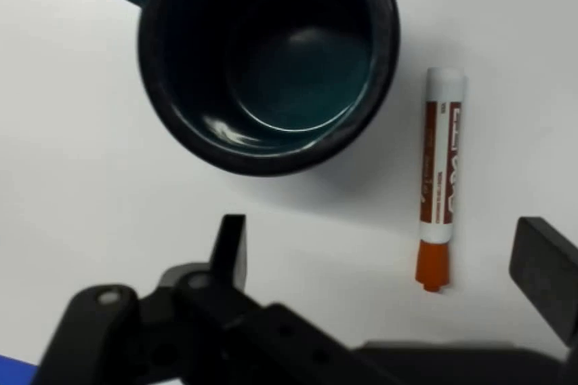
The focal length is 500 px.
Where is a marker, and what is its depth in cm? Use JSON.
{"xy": [440, 179], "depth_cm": 26.1}
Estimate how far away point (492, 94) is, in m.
0.262
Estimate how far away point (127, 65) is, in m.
0.295
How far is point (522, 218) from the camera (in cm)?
15.2
